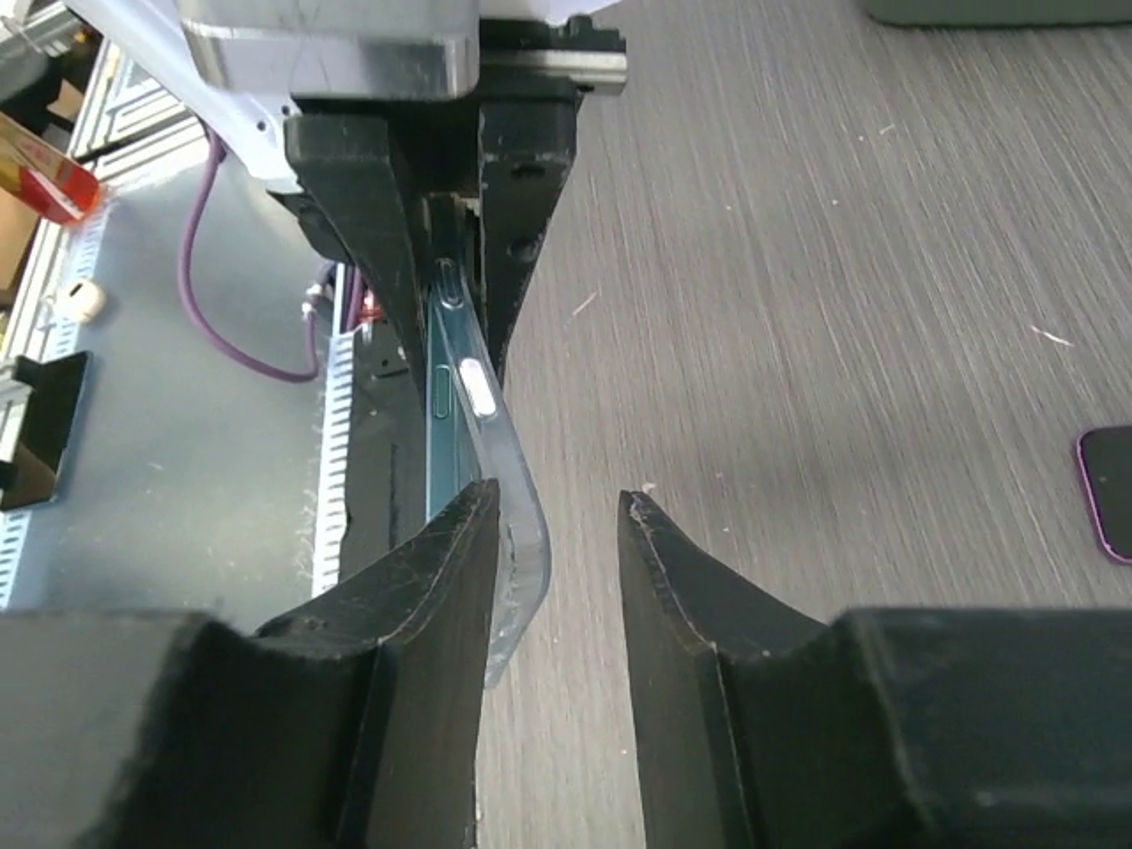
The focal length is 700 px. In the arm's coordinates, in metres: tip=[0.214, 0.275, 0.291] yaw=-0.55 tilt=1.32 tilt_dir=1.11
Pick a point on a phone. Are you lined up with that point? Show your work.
Phone: pixel (1099, 458)
Going straight down, the gripper lands at: (726, 652)
Error right in the picture ≈ 0.198 m
Error up in the picture ≈ 0.086 m
Picture right, in the arm's axes = (cos(yaw), sin(yaw)) = (cos(-0.55), sin(-0.55)) = (0.853, -0.523)
Picture up, in the arm's axes = (-sin(yaw), cos(yaw)) = (0.523, 0.853)
Move = error right × picture right + error up × picture up = 0.198 × (0.853, -0.523) + 0.086 × (0.523, 0.853) = (0.214, -0.030) m
Target = tip + move = (0.214, 0.275) + (0.214, -0.030) = (0.428, 0.245) m
Distance to move = √(0.214² + (-0.030)²) = 0.216 m
Lined up (within 0.02 m)? 0.216 ≥ 0.02, so no
